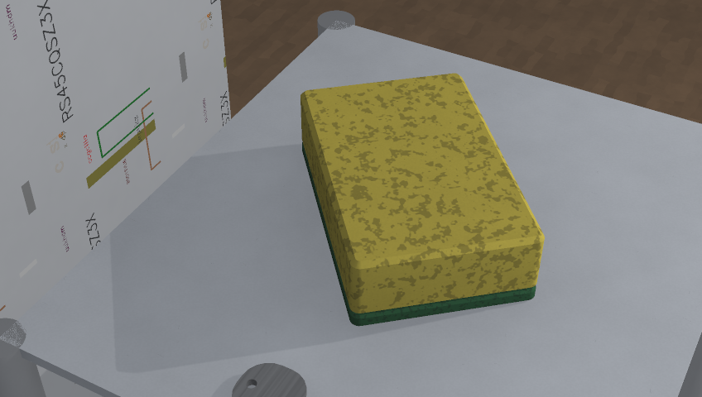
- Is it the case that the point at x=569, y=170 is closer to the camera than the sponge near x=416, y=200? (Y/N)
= N
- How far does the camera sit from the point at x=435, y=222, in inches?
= 14.9
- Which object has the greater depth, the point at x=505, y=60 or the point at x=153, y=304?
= point at x=505, y=60
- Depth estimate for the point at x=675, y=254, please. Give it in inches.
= 16.3
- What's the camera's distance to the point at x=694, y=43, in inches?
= 94.1
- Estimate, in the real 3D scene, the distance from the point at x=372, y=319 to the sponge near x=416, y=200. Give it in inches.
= 1.9
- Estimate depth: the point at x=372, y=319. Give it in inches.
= 15.0
